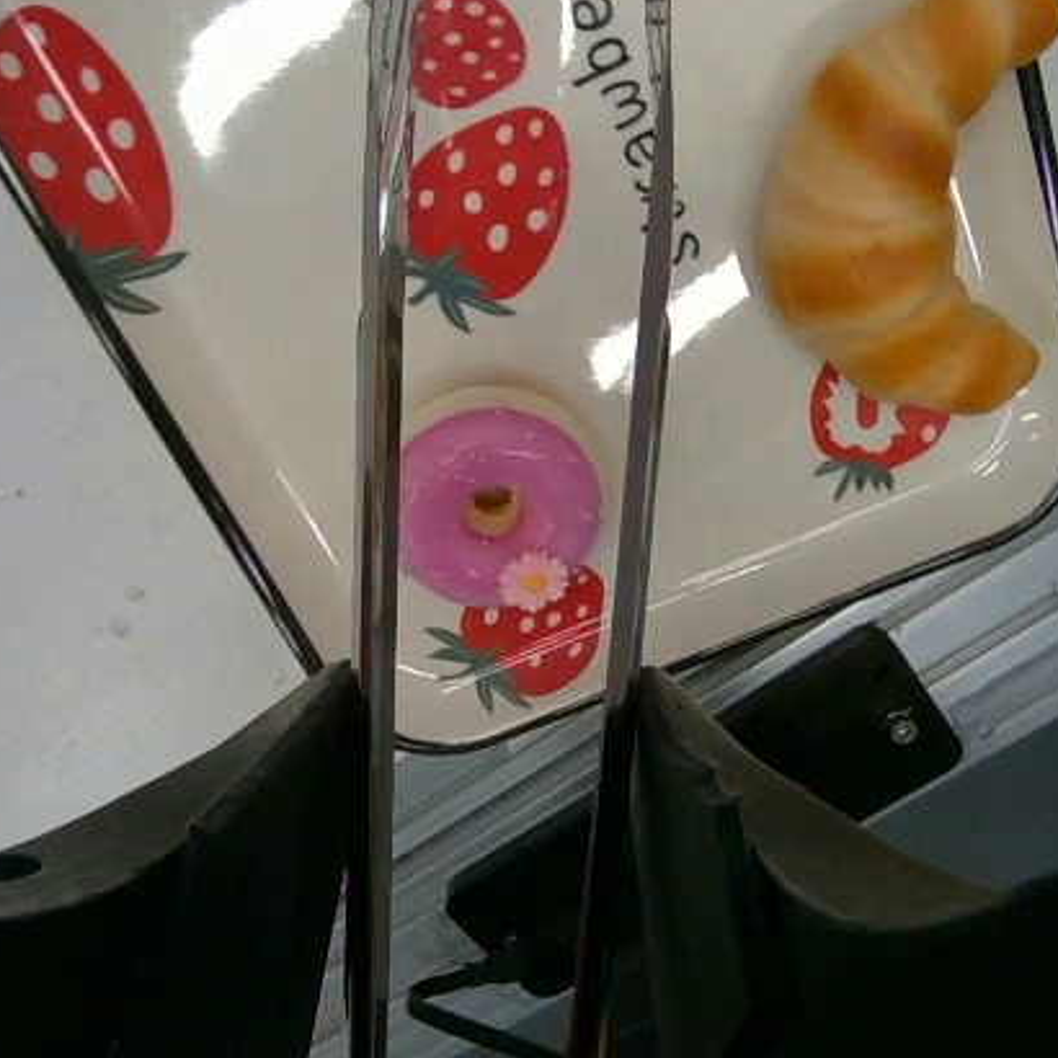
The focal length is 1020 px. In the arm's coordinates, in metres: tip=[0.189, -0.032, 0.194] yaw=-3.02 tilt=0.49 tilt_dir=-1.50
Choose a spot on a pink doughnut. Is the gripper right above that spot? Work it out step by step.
Pink doughnut: pixel (494, 447)
Where the gripper would land: (502, 433)
Error right in the picture ~ -0.003 m
Error up in the picture ~ -0.005 m
Picture right, in the arm's axes = (cos(yaw), sin(yaw)) = (cos(-3.02), sin(-3.02)) = (-0.993, -0.121)
Picture up, in the arm's axes = (-sin(yaw), cos(yaw)) = (0.121, -0.993)
Move = error right * picture right + error up * picture up = -0.003 * (-0.993, -0.121) + (-0.005) * (0.121, -0.993) = (0.002, 0.005) m
New position = tip + move = (0.189, -0.032) + (0.002, 0.005) = (0.191, -0.027) m
Distance to move = sqrt(0.002**2 + 0.005**2) = 0.005 m
Lined up (within 0.02 m)? 0.005 < 0.02, so yes
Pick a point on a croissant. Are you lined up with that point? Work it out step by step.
Croissant: pixel (865, 287)
Where the gripper would land: (502, 433)
Error right in the picture ~ 0.096 m
Error up in the picture ~ 0.042 m
Picture right, in the arm's axes = (cos(yaw), sin(yaw)) = (cos(-3.02), sin(-3.02)) = (-0.993, -0.121)
Picture up, in the arm's axes = (-sin(yaw), cos(yaw)) = (0.121, -0.993)
Move = error right * picture right + error up * picture up = 0.096 * (-0.993, -0.121) + 0.042 * (0.121, -0.993) = (-0.090, -0.053) m
New position = tip + move = (0.189, -0.032) + (-0.090, -0.053) = (0.099, -0.085) m
Distance to move = sqrt((-0.090)**2 + (-0.053)**2) = 0.104 m
Lined up (within 0.02 m)? 0.104 >= 0.02, so no
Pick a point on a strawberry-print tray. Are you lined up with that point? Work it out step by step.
Strawberry-print tray: pixel (161, 94)
Where the gripper would land: (502, 433)
Error right in the picture ~ -0.094 m
Error up in the picture ~ 0.089 m
Picture right, in the arm's axes = (cos(yaw), sin(yaw)) = (cos(-3.02), sin(-3.02)) = (-0.993, -0.121)
Picture up, in the arm's axes = (-sin(yaw), cos(yaw)) = (0.121, -0.993)
Move = error right * picture right + error up * picture up = -0.094 * (-0.993, -0.121) + 0.089 * (0.121, -0.993) = (0.104, -0.077) m
New position = tip + move = (0.189, -0.032) + (0.104, -0.077) = (0.293, -0.109) m
Distance to move = sqrt(0.104**2 + (-0.077)**2) = 0.129 m
Lined up (within 0.02 m)? 0.129 >= 0.02, so no
